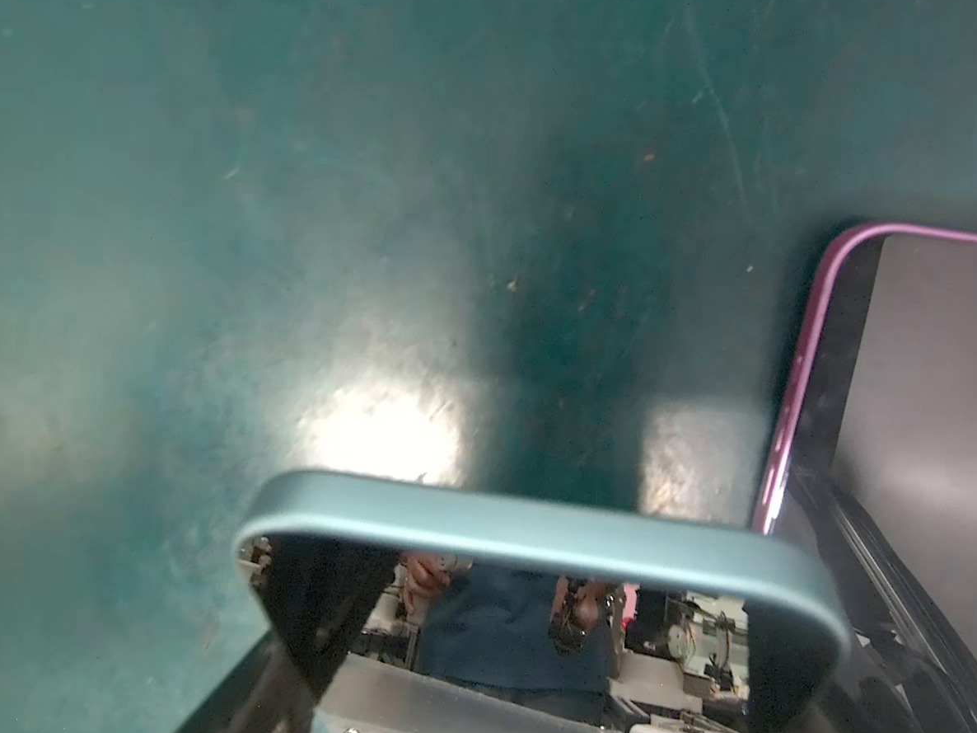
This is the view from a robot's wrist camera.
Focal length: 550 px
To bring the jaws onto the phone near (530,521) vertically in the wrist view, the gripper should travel 4.3 centimetres up.
